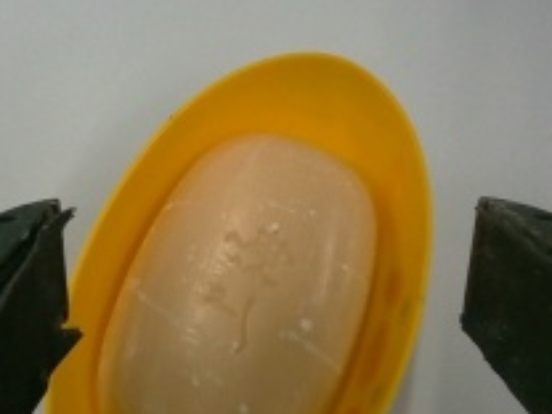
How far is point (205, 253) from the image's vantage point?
0.145 metres

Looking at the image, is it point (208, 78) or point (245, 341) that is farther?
point (208, 78)

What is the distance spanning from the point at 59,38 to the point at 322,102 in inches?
4.52

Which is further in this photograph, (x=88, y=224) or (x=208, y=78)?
(x=208, y=78)

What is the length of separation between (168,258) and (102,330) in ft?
0.081

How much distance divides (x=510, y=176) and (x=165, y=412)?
152 mm

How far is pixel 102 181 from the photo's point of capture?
0.663ft

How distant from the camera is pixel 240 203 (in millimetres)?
151

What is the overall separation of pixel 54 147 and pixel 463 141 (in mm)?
152

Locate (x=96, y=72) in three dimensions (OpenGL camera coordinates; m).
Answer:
(-0.070, 0.052, -0.218)

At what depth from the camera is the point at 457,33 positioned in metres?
0.240

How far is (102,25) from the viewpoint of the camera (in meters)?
0.226

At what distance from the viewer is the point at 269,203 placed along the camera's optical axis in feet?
0.499

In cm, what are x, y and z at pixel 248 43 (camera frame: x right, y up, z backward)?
(-1.2, 6.5, -22.9)

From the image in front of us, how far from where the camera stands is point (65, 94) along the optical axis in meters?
0.213

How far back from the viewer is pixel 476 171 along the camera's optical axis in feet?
0.717

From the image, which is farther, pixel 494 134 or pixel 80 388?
pixel 494 134

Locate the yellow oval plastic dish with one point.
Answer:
(394, 157)
